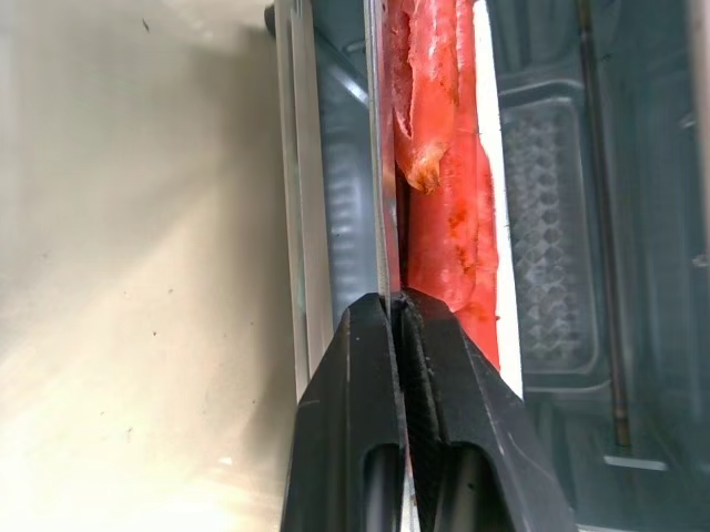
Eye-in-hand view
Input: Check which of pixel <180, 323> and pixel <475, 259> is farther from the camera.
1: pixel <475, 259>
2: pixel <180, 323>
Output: 2
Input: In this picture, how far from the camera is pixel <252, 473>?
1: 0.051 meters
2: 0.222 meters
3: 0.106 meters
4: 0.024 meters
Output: 2
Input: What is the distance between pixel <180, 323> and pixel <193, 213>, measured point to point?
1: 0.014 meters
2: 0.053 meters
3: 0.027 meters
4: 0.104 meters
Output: 2
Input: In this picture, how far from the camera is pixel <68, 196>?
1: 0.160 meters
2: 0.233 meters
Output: 1
